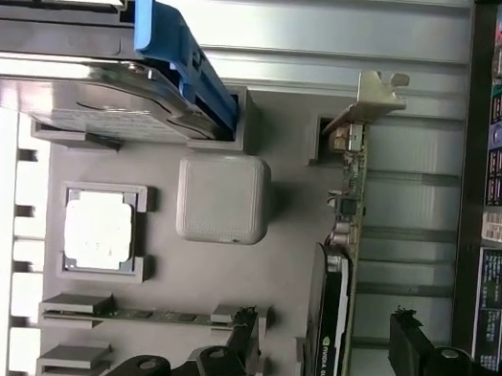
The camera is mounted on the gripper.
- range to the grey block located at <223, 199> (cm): 12.0
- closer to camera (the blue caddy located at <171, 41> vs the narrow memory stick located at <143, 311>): blue caddy
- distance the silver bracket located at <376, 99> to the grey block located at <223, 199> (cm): 6.8
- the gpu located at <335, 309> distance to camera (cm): 18.6
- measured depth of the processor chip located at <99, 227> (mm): 244
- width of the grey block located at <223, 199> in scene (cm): 3.0
